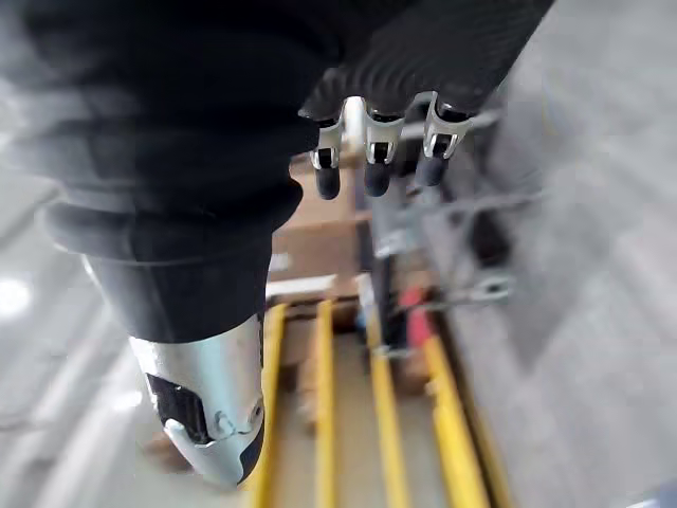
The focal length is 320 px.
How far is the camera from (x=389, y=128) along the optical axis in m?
0.11

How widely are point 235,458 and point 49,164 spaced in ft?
0.45

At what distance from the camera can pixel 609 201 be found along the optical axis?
3.032ft

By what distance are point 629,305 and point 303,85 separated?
1.21m

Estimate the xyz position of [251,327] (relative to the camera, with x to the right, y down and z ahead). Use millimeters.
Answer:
(-20, 16, 82)

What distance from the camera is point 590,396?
3.576ft

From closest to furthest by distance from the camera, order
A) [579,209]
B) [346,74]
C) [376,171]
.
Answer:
[346,74] → [376,171] → [579,209]

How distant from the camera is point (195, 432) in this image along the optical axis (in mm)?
126

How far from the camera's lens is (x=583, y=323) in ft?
3.57

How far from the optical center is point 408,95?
0.08 m

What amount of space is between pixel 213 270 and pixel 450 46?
0.197ft

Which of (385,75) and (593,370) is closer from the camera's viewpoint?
(385,75)

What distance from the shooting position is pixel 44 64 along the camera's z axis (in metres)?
0.04

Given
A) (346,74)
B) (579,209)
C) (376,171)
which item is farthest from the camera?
(579,209)

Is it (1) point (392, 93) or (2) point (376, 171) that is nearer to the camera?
(1) point (392, 93)

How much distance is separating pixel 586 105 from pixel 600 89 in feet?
0.18

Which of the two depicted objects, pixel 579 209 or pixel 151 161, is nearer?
pixel 151 161

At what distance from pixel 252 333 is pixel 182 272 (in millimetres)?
29

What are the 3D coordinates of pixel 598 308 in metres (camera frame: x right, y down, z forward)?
(0.841, 0.142, 1.014)

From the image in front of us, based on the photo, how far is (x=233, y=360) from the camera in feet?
0.27

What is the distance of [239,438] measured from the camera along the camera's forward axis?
0.439 ft

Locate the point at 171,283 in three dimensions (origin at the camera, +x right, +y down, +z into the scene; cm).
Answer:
(-3.0, 0.4, 6.2)
